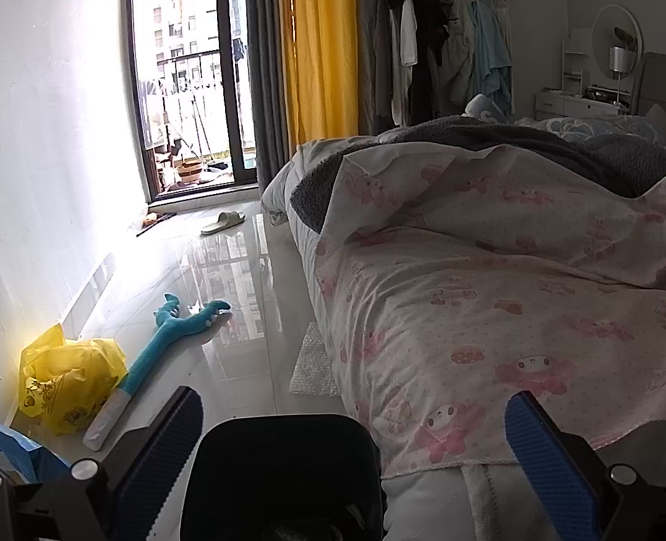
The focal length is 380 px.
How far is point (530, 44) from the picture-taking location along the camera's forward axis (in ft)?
6.811

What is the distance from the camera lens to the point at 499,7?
1.751 meters

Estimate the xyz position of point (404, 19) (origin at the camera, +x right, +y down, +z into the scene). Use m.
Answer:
(0.350, -1.295, 1.623)

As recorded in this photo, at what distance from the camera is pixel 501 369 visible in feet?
0.932

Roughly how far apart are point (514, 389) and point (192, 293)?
4.113 ft

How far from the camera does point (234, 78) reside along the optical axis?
2099 mm

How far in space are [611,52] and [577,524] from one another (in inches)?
104.74

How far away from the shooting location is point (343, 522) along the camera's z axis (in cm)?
55.2

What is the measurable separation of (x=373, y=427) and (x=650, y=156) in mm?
568

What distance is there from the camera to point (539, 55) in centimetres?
212.1

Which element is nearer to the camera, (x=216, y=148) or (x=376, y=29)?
(x=376, y=29)

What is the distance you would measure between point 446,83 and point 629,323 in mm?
2152

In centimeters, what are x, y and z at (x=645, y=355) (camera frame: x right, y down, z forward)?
(29.4, 7.8, 26.3)

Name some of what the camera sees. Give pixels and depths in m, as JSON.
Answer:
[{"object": "bed", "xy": [571, 308], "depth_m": 0.350}, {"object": "yellow bag", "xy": [67, 376], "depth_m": 0.732}, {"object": "dark bin", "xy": [287, 500], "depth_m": 0.545}]

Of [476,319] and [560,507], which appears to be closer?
[560,507]

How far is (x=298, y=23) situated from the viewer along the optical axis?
1741mm

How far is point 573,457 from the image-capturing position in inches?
2.73

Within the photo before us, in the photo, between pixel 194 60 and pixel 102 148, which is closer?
pixel 102 148
